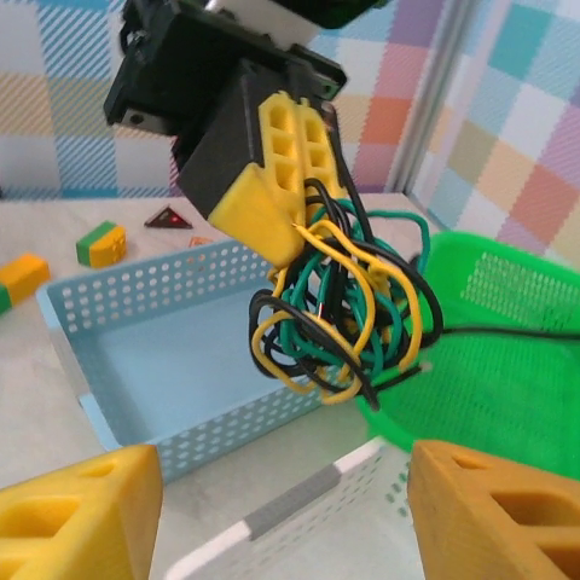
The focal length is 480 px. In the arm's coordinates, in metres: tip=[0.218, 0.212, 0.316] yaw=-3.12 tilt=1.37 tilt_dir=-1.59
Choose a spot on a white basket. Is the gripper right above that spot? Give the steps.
White basket: pixel (340, 526)
Going straight down, the gripper lands: below the image
Gap right in the image ≈ 0.107 m
Gap up in the image ≈ 0.140 m
Image right, in the arm's axes = (cos(yaw), sin(yaw)) = (cos(-3.12), sin(-3.12)) = (-1.000, -0.022)
Image up, in the arm's axes = (-sin(yaw), cos(yaw)) = (0.022, -1.000)
Move = gap right · image right + gap up · image up = 0.107 · (-1.000, -0.022) + 0.140 · (0.022, -1.000) = (-0.104, -0.142) m
Target = tip + move = (0.218, 0.212) + (-0.104, -0.142) = (0.114, 0.070) m
Distance to move = √((-0.104)² + (-0.142)²) = 0.176 m
Lined up (within 0.02 m)? 0.176 ≥ 0.02, so no
